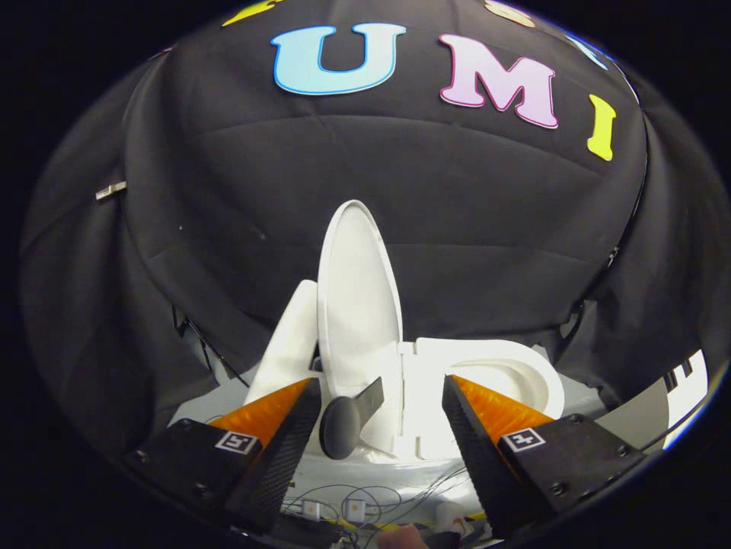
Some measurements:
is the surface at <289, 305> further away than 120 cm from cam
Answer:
No.
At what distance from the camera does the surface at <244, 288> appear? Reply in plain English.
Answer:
Roughly 78.4 cm.
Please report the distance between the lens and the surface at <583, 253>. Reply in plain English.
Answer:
The camera is 72.0 cm from the surface at <583, 253>.
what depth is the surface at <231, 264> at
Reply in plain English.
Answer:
Roughly 72.0 cm from the viewpoint.
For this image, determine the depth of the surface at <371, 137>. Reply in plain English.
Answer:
I'd estimate 51.5 cm.
